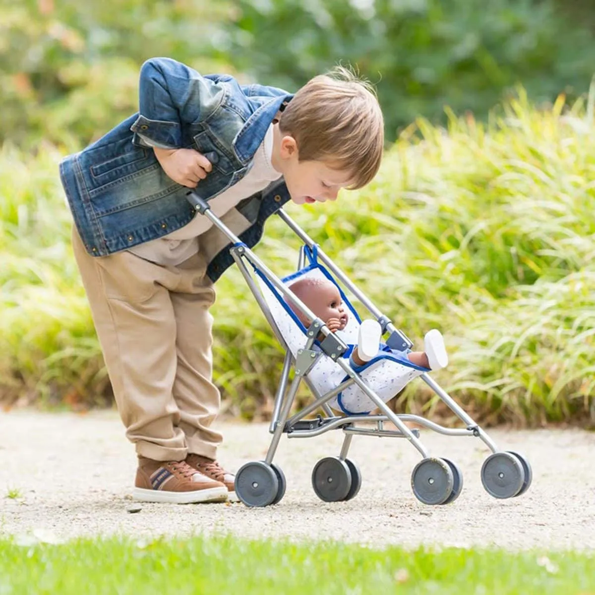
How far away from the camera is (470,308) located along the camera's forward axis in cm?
1128

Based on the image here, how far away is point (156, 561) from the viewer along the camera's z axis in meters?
4.84

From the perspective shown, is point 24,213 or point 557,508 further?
point 24,213

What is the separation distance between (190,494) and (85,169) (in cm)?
116

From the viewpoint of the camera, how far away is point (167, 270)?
7230mm

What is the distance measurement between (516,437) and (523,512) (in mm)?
3871

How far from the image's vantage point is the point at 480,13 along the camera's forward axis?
90.7 ft

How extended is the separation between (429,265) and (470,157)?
2.06 metres

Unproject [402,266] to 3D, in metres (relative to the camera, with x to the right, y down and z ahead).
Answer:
(0.61, -0.18, 12.13)

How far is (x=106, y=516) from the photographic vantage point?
6.64 metres

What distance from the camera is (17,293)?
48.4 feet

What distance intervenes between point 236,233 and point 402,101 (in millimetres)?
20524

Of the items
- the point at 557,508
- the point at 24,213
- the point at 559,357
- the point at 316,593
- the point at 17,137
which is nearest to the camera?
the point at 316,593

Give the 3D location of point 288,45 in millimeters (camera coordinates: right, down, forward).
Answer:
(-125, -3418, 28266)

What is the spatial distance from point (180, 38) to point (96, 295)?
2115 cm

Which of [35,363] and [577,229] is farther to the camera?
[35,363]

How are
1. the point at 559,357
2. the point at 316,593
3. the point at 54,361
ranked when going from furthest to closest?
the point at 54,361
the point at 559,357
the point at 316,593

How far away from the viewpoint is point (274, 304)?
696 cm

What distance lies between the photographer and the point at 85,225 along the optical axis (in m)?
6.98

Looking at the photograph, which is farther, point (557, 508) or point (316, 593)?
point (557, 508)

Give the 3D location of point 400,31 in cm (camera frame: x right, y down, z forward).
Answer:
(144, -369, 2895)

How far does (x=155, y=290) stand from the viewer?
7.20 metres

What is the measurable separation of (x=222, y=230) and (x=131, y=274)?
0.43 m
